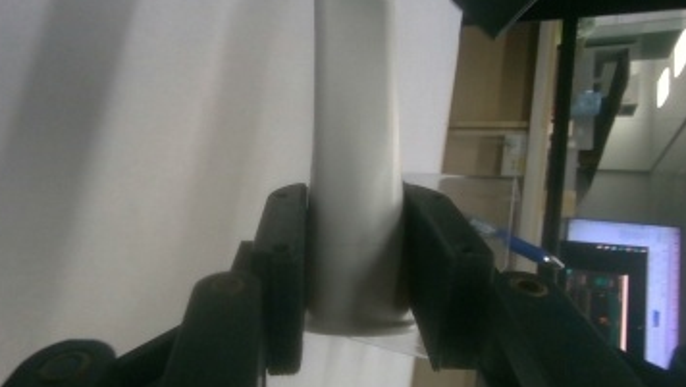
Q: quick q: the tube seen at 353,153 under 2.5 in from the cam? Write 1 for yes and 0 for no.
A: 0
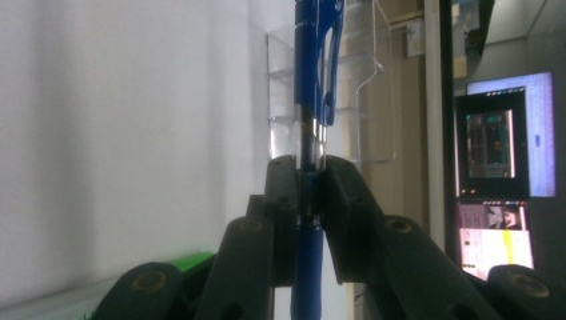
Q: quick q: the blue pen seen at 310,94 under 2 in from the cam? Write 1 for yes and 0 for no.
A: 0
